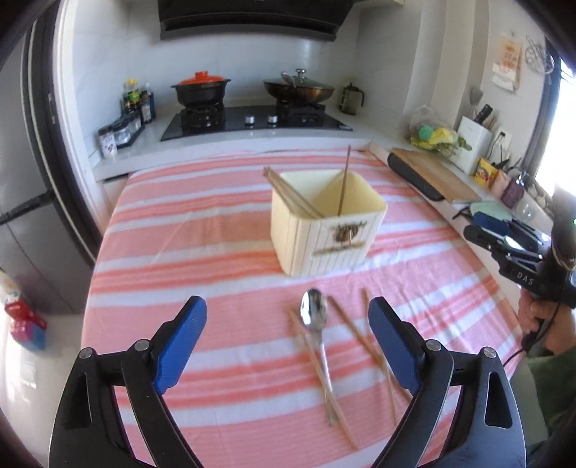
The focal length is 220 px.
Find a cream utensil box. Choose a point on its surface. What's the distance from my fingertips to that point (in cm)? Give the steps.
Where the fingertips would meet: pixel (285, 296), depth ≈ 13.1 cm
Cream utensil box: pixel (326, 223), depth ≈ 28.6 cm
Ahead = object depth − fingertip depth = 28.6 − 13.1 = 15.5 cm
Right of the fingertips ≈ 5.3 cm
Down from the fingertips ≈ -5.4 cm
Total distance = √(ahead² + right² + down²) = √(15.5² + 5.3² + (-5.4)²) = 17.2 cm
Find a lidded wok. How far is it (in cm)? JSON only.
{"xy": [298, 90], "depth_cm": 72.2}
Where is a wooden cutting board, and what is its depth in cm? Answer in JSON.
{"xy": [432, 173], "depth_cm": 58.0}
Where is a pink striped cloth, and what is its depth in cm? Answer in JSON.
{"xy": [187, 259], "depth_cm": 36.3}
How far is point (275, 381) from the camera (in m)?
0.24
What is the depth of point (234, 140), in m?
0.63
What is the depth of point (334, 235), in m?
0.31
